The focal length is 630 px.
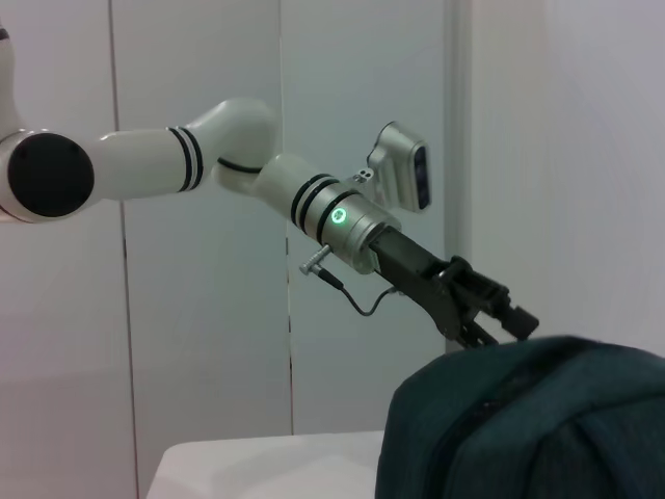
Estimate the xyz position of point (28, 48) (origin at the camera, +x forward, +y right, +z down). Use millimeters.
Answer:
(1421, -697, -457)

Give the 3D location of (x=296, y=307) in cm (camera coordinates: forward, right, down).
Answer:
(147.1, -10.1, 12.9)

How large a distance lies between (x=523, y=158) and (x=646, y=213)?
0.356 metres

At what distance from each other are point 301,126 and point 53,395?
32.32 inches

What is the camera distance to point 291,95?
144.6cm

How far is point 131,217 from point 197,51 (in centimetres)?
41.0

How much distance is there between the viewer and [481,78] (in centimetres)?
126.6

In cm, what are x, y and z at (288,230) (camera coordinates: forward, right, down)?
(145.0, -11.9, -5.1)

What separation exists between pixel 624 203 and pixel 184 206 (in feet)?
3.229

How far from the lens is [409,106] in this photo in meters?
1.424

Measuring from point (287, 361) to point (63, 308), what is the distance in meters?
0.508

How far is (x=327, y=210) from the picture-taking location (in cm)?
68.1

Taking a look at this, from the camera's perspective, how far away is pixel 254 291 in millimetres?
1470

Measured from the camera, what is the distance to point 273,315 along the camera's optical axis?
4.830ft

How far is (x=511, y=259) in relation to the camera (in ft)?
3.722

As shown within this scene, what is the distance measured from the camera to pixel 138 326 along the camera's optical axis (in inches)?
56.63

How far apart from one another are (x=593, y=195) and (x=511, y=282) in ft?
1.048

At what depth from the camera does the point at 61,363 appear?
4.609 ft
